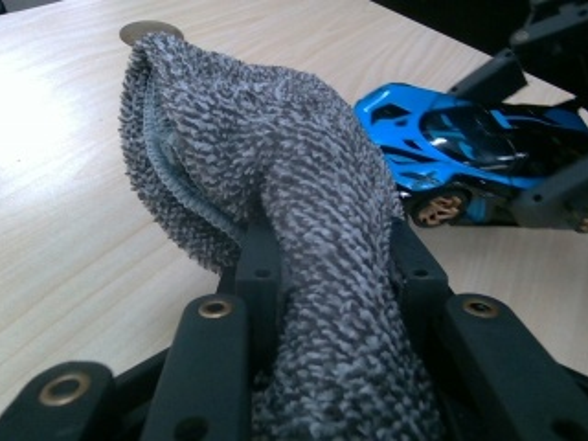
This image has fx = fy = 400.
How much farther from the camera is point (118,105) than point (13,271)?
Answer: ~0.082 m
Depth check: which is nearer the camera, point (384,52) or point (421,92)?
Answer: Point (421,92)
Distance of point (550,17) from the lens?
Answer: ~0.185 m
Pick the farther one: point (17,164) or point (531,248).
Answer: Point (531,248)
